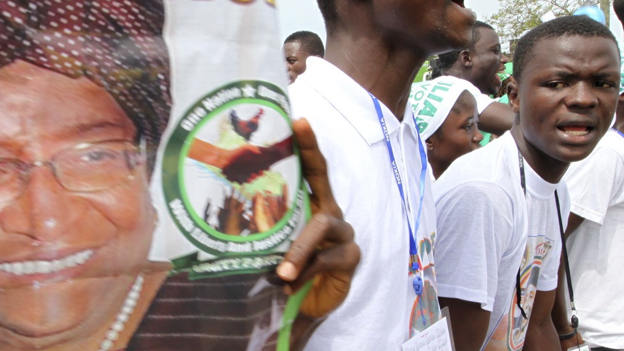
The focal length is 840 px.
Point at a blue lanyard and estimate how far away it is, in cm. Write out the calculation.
Location: (405, 199)
Edges: (376, 97), (422, 291)
Size in pixels = √((422 − 376)² + (291 − 97)²) = 199 px
Real size ≈ 25.8 cm
Depth = focal length × real size / size in pixels = 840 × 25.8 / 199 = 108.9 cm
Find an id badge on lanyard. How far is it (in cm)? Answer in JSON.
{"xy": [438, 331], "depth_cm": 111.8}
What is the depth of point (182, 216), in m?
0.673
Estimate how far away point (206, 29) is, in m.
0.661
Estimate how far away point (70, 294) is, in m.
0.635
